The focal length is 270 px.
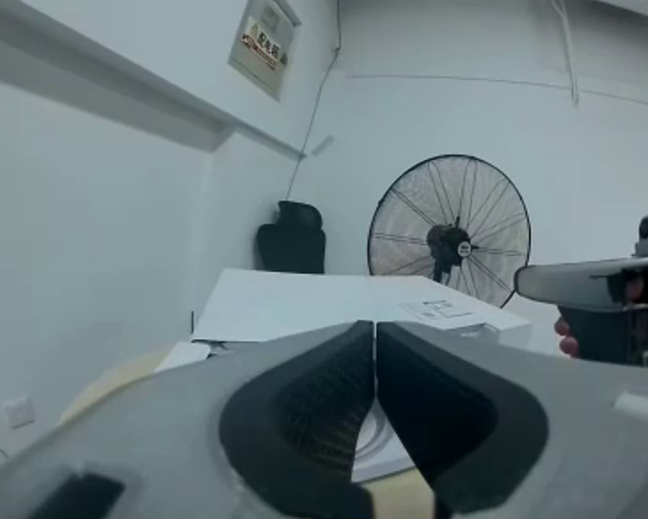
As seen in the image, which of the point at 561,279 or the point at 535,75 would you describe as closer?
the point at 561,279

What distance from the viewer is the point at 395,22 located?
4.676 ft

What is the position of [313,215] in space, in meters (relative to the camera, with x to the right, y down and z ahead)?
(-0.070, -0.266, 1.660)

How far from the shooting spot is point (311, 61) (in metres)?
1.444

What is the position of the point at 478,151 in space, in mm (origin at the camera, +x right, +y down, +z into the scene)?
(950, -637, 1380)

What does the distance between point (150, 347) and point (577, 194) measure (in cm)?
240.1

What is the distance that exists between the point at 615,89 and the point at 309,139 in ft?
7.369

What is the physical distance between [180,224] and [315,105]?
1.189 metres

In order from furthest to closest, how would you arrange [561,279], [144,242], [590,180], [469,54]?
[469,54] > [590,180] > [144,242] > [561,279]

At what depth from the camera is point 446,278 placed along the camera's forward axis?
1.153m

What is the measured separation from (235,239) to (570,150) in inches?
81.28

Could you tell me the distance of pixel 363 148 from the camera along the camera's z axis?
164.5 centimetres

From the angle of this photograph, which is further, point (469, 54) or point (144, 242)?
point (469, 54)

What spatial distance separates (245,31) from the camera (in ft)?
3.113

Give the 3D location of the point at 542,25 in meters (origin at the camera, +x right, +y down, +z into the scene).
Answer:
(1.511, -1.581, 1.018)

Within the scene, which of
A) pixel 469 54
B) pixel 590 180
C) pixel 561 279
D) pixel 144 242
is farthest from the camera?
pixel 469 54

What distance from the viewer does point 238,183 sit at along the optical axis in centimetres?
129.1

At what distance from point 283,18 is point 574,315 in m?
1.730

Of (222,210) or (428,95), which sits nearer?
(222,210)

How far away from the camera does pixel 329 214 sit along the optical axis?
1778mm

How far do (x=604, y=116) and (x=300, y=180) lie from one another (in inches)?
85.33

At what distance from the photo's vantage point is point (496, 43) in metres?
1.197

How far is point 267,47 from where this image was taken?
3.613ft
